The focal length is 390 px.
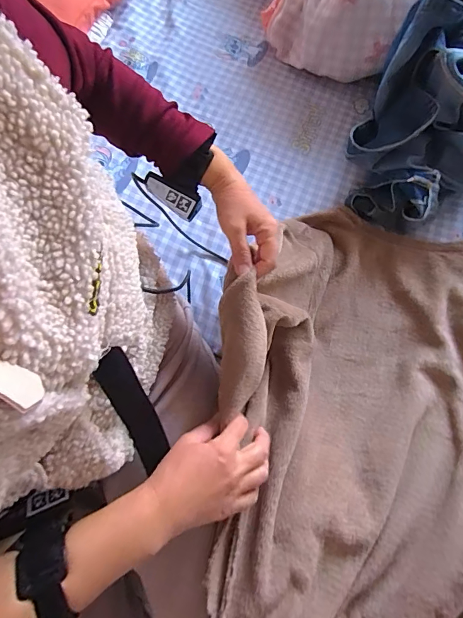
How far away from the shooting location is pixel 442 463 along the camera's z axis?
57.5 cm

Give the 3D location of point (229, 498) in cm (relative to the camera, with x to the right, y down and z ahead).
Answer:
(-0.1, 18.2, 44.0)

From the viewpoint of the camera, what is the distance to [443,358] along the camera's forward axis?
1.943ft

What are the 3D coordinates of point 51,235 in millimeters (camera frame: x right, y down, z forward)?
(-109, -47, 233)

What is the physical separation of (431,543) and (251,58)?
884 mm

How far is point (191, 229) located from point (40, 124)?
464mm

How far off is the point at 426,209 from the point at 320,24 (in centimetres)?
40.0

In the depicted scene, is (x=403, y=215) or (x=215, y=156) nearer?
(x=215, y=156)

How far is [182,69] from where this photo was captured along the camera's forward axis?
30.11 inches

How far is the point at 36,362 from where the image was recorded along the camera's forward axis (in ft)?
0.770

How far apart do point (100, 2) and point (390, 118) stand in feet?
2.224

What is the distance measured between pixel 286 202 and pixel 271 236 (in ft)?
0.945

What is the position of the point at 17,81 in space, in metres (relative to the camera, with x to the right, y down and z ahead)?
(-0.116, -0.123, 0.192)

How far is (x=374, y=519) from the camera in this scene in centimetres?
54.3

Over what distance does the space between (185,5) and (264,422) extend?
2.958ft

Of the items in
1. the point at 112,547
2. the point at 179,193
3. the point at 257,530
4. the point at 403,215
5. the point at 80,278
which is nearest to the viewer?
the point at 80,278

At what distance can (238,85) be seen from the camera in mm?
745

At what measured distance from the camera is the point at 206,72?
0.757 m

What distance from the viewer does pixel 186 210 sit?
44.1 cm

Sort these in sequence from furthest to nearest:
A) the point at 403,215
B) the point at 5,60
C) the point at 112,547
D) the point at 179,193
the point at 403,215, the point at 179,193, the point at 112,547, the point at 5,60

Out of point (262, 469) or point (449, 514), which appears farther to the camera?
point (449, 514)

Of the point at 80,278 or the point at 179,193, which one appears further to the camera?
the point at 179,193

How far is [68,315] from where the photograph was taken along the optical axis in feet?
0.823
